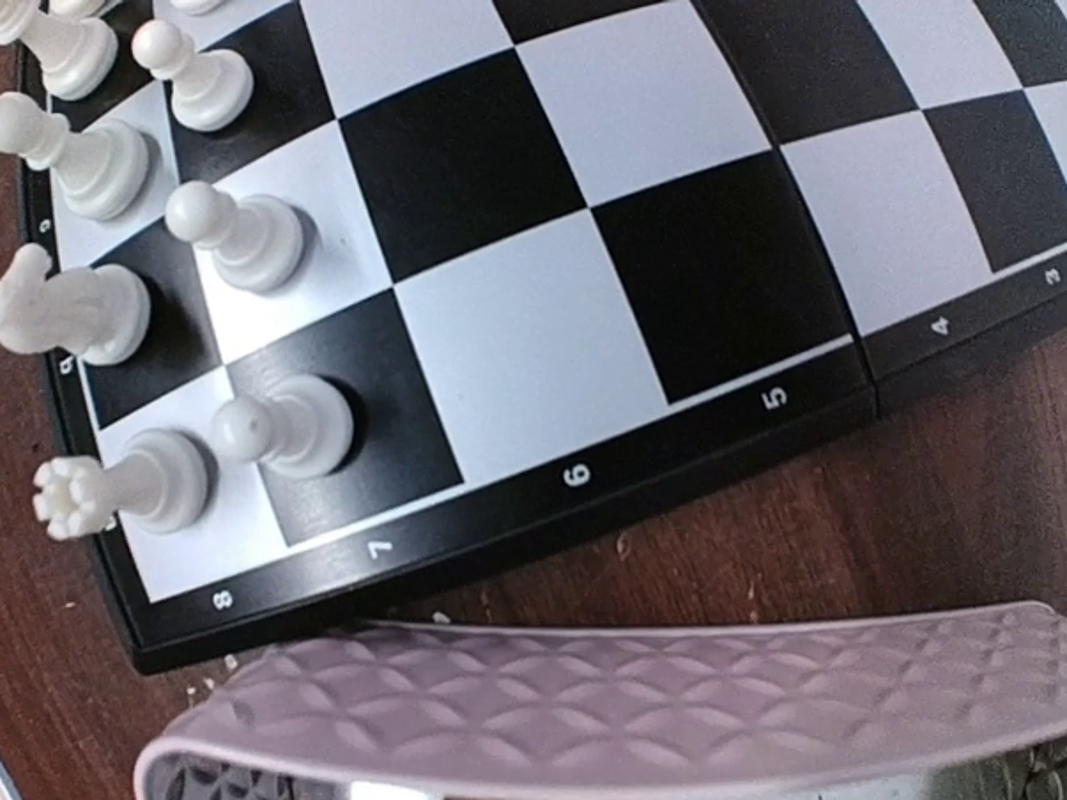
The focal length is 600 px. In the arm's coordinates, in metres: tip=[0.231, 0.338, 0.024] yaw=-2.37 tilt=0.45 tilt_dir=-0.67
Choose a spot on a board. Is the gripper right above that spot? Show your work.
Board: pixel (639, 248)
Going straight down, the gripper lands at: (539, 742)
Gap right in the image ≈ 0.016 m
Gap up in the image ≈ 0.079 m
Image right, in the arm's axes = (cos(yaw), sin(yaw)) = (cos(-2.37), sin(-2.37)) = (-0.717, -0.697)
Image up, in the arm's axes = (-sin(yaw), cos(yaw)) = (0.697, -0.717)
Move = gap right × image right + gap up × image up = 0.016 × (-0.717, -0.697) + 0.079 × (0.697, -0.717) = (0.044, -0.068) m
New position = tip + move = (0.231, 0.338) + (0.044, -0.068) = (0.275, 0.270) m
Length of the move = √(0.044² + (-0.068)²) = 0.081 m
Lined up (within 0.02 m)? 0.081 ≥ 0.02, so no
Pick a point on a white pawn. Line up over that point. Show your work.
White pawn: pixel (298, 429)
Going straight down, the gripper lands at: (539, 742)
Gap right in the image ≈ -0.031 m
Gap up in the image ≈ 0.054 m
Image right, in the arm's axes = (cos(yaw), sin(yaw)) = (cos(-2.37), sin(-2.37)) = (-0.717, -0.697)
Image up, in the arm's axes = (-sin(yaw), cos(yaw)) = (0.697, -0.717)
Move = gap right × image right + gap up × image up = -0.031 × (-0.717, -0.697) + 0.054 × (0.697, -0.717) = (0.060, -0.017) m
New position = tip + move = (0.231, 0.338) + (0.060, -0.017) = (0.291, 0.321) m
Length of the move = √(0.060² + (-0.017)²) = 0.062 m
Lined up before the move (within 0.02 m)? 0.062 ≥ 0.02, so no
